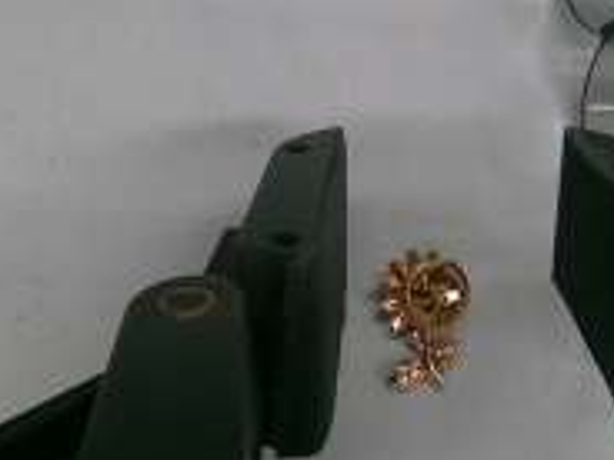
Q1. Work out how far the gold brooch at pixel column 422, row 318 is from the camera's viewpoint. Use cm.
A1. roughly 11 centimetres

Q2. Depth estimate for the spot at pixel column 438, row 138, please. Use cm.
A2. roughly 12 centimetres

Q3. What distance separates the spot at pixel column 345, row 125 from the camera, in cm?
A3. roughly 12 centimetres

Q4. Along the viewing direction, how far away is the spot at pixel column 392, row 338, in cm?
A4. roughly 12 centimetres

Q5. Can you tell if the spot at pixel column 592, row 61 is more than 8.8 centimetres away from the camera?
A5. yes

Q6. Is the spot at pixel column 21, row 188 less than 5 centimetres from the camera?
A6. no

